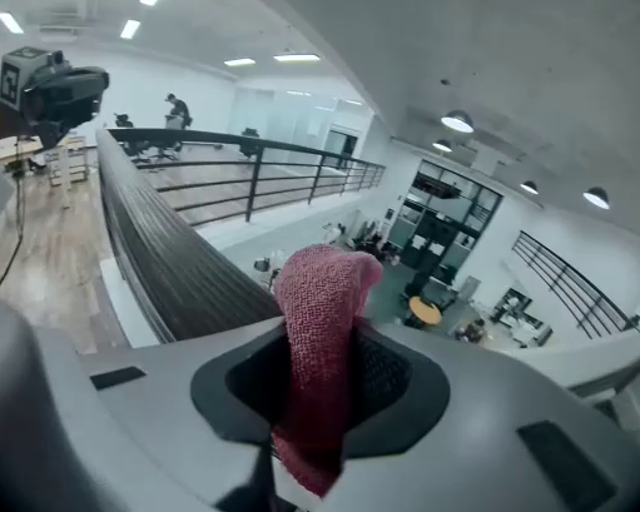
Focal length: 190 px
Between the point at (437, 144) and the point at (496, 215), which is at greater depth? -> point at (496, 215)
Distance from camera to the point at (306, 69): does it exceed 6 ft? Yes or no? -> yes
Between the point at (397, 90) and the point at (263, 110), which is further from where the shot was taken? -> point at (263, 110)
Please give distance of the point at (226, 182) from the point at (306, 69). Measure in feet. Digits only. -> 16.9
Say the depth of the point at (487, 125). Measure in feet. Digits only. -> 10.2
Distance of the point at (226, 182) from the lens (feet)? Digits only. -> 4.9
